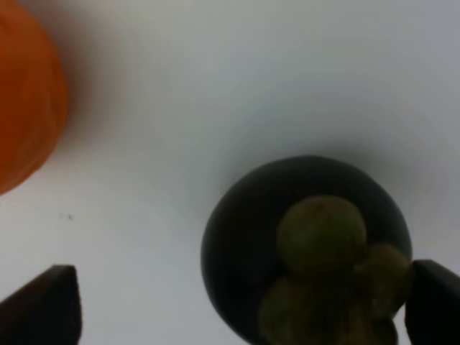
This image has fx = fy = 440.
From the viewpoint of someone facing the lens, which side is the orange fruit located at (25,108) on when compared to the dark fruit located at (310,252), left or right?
right
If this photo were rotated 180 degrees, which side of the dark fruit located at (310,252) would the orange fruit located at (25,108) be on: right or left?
right
